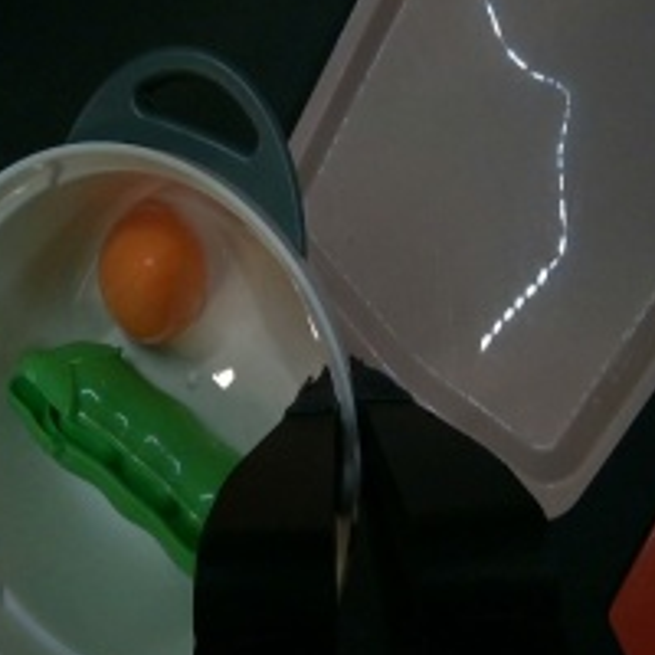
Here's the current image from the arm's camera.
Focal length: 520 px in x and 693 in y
**depth from camera for pixel column 627, row 109
I need it in millimeters. Return JSON.**
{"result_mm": 227}

**Let me know the depth of pixel column 361, row 312. I need it in millimeters. Return JSON.**
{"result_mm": 244}

**Please compute the straight-line distance between pixel column 80, row 70 and pixel column 627, row 109. I need it in millimeters. Return JSON.**
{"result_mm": 250}

**does pixel column 620, row 194 sit further than 580 mm away from the lens
Return JSON.**
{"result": false}

**Estimate the distance between the camera and pixel column 214, row 11. I need it in millimeters. Return JSON.**
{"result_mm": 231}

